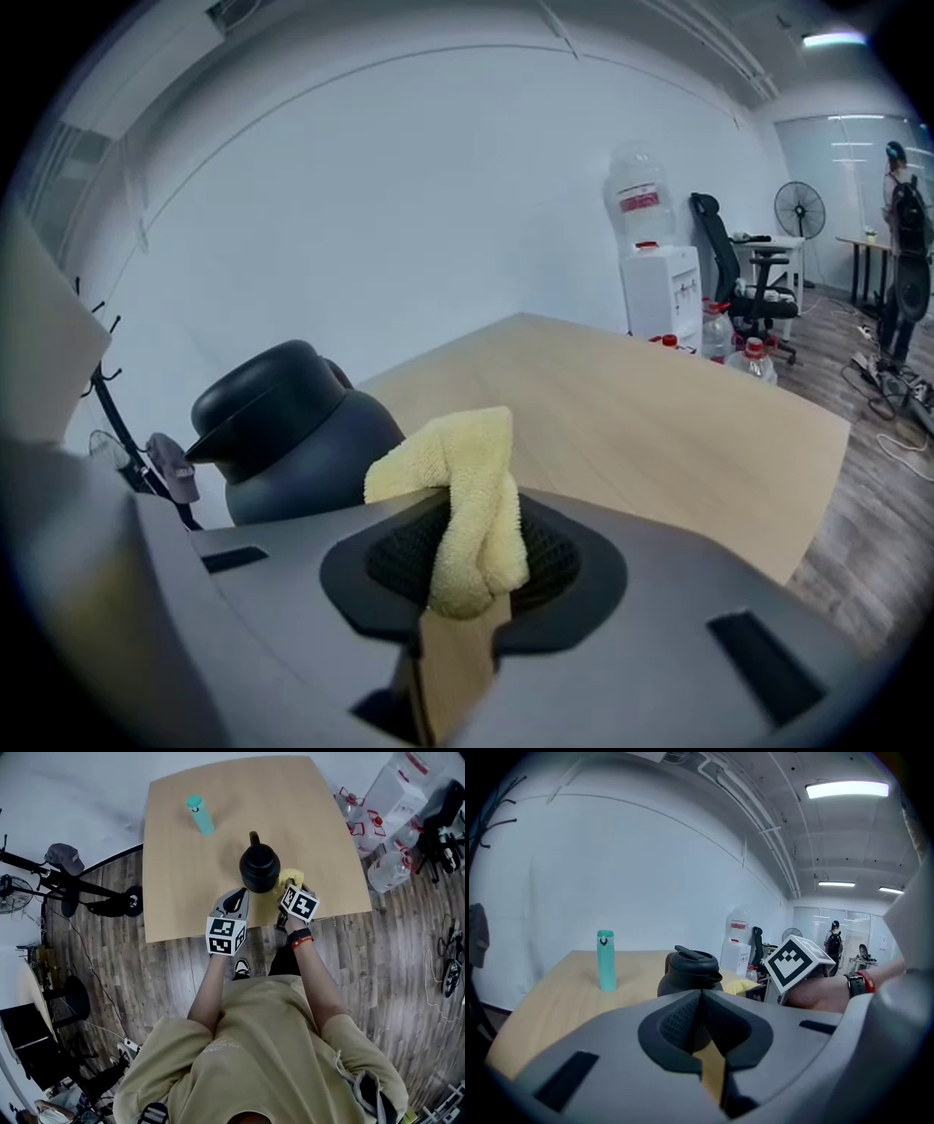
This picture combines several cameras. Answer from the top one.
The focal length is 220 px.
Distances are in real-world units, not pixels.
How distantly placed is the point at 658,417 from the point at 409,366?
0.805 meters

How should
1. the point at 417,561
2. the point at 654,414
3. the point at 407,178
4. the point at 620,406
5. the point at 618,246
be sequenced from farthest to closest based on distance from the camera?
the point at 618,246 > the point at 407,178 > the point at 620,406 > the point at 654,414 > the point at 417,561

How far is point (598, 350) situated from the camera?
1.385ft

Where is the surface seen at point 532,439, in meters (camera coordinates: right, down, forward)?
(0.087, 0.086, 0.285)

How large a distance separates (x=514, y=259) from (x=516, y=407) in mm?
825

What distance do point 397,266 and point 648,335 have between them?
1.308 m

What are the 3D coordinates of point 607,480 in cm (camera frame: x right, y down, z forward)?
(13.7, 10.5, 19.0)

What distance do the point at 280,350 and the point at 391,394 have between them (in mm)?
572

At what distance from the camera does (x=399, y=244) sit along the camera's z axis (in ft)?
2.802

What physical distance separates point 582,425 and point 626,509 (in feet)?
0.410

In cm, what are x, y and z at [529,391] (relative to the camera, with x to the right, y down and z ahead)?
(10.9, 3.2, 39.1)

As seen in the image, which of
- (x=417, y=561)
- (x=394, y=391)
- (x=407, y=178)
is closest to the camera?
(x=417, y=561)

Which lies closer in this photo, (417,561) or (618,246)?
(417,561)

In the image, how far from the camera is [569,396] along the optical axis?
1.097 feet

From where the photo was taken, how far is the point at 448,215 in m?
0.845

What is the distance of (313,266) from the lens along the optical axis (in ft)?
2.692

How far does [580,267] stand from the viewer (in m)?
0.996

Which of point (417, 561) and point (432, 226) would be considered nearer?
point (417, 561)

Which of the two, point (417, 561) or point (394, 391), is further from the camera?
point (394, 391)

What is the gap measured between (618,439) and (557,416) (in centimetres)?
9.4

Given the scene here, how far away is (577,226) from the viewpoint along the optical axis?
926 millimetres

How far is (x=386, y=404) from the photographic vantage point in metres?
0.612

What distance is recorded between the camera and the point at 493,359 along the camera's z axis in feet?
1.943
